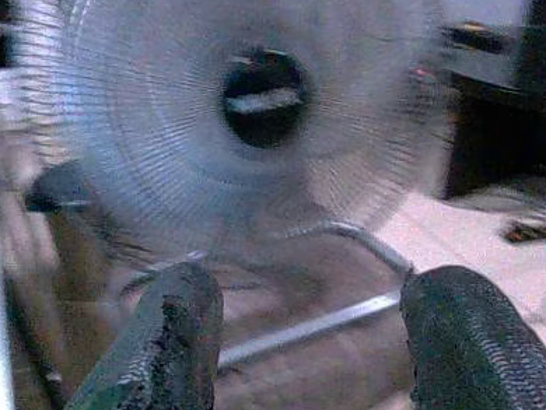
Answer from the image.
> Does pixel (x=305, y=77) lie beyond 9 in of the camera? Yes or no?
yes
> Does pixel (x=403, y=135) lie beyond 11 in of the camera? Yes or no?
yes
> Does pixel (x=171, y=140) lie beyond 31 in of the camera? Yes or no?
no
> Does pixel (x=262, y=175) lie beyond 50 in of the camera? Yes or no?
no
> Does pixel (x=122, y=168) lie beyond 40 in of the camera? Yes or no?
no
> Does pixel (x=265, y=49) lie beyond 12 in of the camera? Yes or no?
yes
